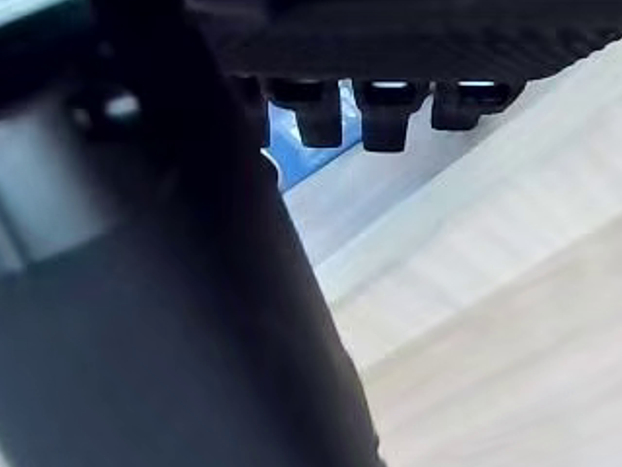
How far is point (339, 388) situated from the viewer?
67 mm

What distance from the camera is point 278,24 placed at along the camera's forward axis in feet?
0.201

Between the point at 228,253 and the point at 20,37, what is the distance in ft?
0.083

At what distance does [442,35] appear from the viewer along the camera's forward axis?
6.7 centimetres

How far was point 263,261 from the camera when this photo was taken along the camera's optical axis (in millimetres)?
60

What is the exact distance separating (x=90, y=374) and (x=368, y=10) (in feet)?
0.145

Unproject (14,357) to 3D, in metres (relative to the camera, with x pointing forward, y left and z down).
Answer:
(0.055, 0.026, 0.011)

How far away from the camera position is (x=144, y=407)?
0.057 metres

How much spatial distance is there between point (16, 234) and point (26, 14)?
0.70 inches

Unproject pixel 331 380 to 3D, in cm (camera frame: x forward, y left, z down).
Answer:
(6.5, -0.2, 1.6)

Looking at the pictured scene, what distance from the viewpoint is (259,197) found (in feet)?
0.203

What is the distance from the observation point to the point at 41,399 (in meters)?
0.057

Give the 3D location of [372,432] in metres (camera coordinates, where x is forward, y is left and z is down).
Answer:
(0.074, -0.008, 0.025)

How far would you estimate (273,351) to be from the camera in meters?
0.060

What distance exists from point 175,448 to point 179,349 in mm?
11

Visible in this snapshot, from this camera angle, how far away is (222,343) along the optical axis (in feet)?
0.187

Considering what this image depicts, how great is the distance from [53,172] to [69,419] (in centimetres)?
2.4
